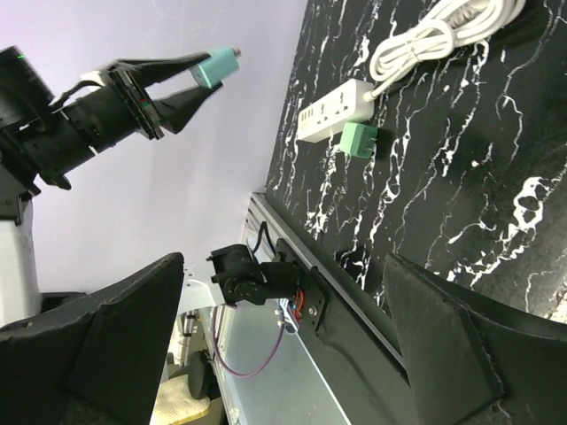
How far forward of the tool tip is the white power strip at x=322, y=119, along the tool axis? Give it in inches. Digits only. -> 14.3
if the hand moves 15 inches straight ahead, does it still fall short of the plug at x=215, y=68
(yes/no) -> No.
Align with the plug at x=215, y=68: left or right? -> left
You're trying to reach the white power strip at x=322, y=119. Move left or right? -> right
